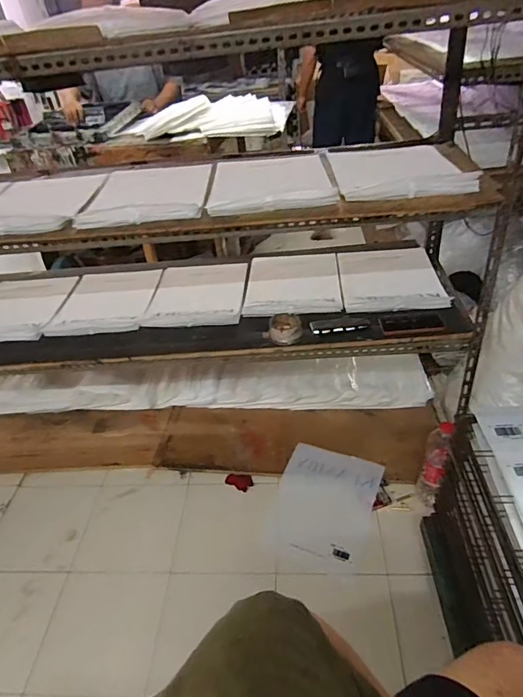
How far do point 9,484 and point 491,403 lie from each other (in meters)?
1.646

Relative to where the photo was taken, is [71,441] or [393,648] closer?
[393,648]

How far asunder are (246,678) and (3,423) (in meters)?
1.907

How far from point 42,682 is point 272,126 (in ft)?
6.710

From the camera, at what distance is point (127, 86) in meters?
2.490

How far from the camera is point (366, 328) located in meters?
1.316

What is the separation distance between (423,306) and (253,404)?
74.9 centimetres

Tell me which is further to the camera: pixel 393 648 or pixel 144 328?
pixel 144 328

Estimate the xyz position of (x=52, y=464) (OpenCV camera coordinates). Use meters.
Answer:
(-0.783, 0.438, 1.661)

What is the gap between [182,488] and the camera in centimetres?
149.4

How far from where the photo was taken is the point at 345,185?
3.741ft

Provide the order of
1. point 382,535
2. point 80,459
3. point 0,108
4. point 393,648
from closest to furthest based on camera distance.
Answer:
1. point 393,648
2. point 382,535
3. point 80,459
4. point 0,108

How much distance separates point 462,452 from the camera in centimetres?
96.1

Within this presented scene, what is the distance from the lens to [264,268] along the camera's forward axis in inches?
63.33

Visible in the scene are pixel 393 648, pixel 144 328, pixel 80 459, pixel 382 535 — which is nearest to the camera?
pixel 393 648

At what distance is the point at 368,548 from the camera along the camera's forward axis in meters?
1.270

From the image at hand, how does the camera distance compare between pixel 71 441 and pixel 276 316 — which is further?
pixel 71 441

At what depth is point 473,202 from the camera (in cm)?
102.5

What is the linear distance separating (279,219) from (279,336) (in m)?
0.351

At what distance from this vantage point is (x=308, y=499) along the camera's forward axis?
1.401 metres

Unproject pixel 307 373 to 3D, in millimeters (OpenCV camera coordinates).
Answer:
(170, 95, 1672)

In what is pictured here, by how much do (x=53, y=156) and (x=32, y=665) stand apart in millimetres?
2000

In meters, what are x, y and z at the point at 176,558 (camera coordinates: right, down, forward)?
(-0.249, 0.618, 1.290)
